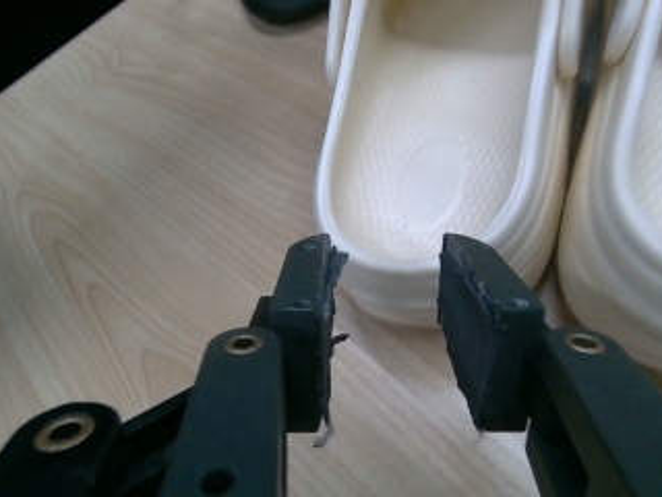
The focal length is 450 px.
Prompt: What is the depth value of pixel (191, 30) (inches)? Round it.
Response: About 14 in.

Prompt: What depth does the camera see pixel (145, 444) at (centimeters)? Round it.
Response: I'd estimate 7 cm.

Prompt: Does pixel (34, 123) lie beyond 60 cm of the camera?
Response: No.

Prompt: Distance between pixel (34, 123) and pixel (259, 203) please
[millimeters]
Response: Straight line: 231 mm.

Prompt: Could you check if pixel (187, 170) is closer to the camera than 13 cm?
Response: No.

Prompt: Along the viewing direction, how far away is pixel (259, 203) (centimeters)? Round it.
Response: Close to 23 cm.

